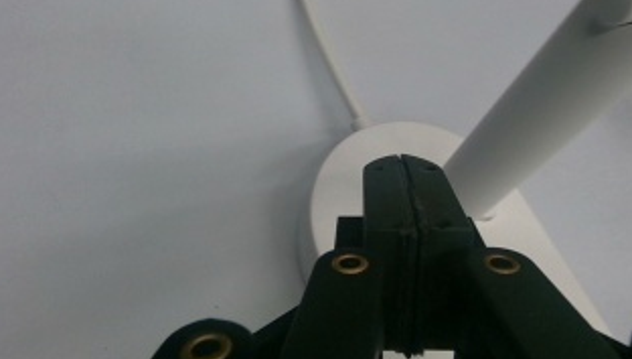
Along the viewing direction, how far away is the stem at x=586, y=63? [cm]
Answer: 8.8 centimetres
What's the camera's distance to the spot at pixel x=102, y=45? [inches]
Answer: 8.7 inches
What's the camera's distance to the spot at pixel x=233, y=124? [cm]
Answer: 21.3 centimetres
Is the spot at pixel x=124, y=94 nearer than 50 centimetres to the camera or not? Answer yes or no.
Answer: yes
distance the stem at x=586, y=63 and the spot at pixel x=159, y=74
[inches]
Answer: 7.4 inches
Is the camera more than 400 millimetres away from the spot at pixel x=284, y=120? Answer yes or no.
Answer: no
